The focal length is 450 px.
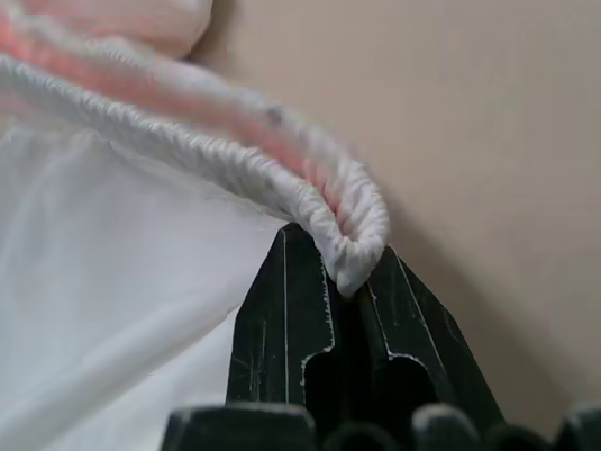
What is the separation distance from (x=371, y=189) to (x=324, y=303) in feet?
0.076

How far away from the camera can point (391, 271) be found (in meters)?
0.071

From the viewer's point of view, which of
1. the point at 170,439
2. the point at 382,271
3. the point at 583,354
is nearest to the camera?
the point at 170,439

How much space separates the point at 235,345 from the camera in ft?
0.203

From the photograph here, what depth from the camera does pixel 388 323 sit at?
0.064 m

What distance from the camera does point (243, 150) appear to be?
0.269ft

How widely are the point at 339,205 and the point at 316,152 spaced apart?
1.2 cm

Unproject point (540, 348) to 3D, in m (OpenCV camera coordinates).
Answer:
(0.058, 0.030, 0.109)

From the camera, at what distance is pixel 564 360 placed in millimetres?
106

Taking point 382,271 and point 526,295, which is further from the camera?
point 526,295

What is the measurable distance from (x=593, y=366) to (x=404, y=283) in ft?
0.216

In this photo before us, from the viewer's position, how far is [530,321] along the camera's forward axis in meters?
0.113

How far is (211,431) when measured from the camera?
0.048m

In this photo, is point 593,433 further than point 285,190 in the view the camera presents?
No

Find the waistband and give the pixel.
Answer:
[164,128]

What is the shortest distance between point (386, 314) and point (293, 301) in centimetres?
1.4

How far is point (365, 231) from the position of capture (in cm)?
7.2

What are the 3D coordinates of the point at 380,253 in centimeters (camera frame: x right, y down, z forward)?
(1.2, 0.4, 7.0)
